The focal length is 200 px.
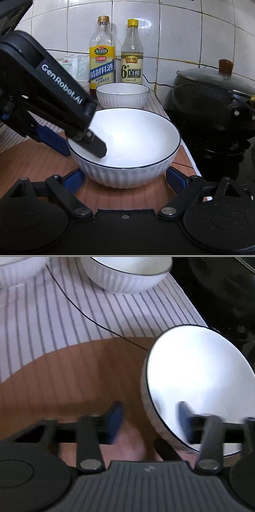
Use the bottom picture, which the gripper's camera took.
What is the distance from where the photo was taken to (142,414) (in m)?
0.189

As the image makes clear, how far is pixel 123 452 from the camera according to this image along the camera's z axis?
170 millimetres

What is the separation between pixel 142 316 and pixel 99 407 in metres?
0.127

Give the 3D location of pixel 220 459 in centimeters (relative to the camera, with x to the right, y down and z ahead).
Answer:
(3.2, 2.7, 6.2)

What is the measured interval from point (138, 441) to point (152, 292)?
20.0 cm

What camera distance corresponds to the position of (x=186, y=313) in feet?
0.858

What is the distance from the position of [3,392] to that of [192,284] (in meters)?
0.298

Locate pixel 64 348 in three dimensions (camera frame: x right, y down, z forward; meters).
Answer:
(-0.064, -0.035, 0.196)

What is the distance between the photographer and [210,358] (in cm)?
18.0

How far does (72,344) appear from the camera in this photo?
20.0 cm

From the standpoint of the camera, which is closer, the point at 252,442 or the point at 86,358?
the point at 252,442

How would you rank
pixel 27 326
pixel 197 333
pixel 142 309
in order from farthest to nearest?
pixel 142 309 > pixel 27 326 > pixel 197 333

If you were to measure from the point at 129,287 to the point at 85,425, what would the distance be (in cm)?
17.1

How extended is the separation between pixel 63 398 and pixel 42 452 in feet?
0.362

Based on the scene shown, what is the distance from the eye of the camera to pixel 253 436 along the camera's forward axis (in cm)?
6.9

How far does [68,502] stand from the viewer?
0.050m

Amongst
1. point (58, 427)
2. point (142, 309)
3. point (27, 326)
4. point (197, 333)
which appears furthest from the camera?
point (142, 309)

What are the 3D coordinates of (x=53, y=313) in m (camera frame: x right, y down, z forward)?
(-0.086, -0.077, 0.208)

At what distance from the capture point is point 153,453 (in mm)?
175

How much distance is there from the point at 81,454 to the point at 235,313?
295 millimetres

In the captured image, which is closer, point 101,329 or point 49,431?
point 49,431

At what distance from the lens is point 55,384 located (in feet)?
0.588

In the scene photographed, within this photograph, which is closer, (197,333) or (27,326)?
(197,333)
